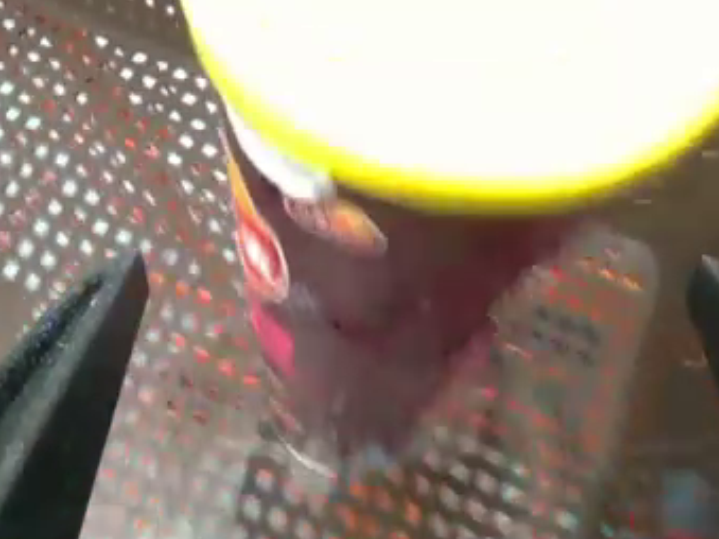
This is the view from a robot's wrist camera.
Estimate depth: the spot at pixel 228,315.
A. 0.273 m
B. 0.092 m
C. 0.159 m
A. 0.273 m
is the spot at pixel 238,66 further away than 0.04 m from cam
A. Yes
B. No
A. Yes
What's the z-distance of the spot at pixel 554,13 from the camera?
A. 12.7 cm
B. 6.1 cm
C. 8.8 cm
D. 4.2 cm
C. 8.8 cm
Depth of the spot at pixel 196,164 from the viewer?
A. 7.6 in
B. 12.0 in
B. 12.0 in
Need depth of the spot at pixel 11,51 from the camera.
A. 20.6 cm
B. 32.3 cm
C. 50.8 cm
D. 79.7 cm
B. 32.3 cm
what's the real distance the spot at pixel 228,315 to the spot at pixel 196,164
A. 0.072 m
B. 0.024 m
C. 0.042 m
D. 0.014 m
A. 0.072 m
